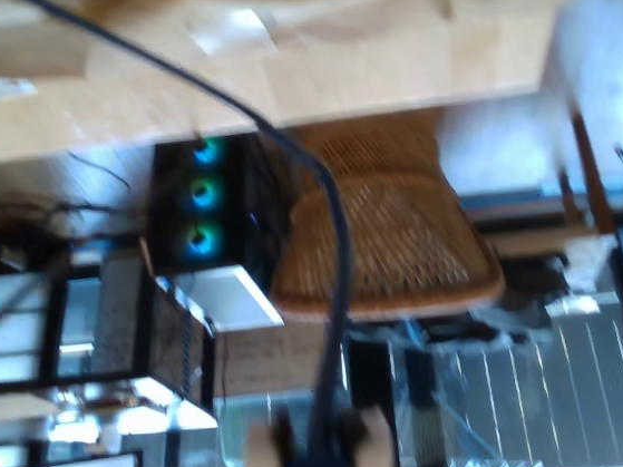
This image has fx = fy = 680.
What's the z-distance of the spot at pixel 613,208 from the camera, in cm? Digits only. 259.2
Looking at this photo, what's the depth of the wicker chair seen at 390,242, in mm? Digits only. 1468
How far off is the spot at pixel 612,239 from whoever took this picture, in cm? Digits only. 195.1
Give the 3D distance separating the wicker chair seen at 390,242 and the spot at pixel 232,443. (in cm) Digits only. 159.7
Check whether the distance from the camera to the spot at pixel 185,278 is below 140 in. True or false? true
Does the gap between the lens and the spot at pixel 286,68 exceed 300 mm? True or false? true
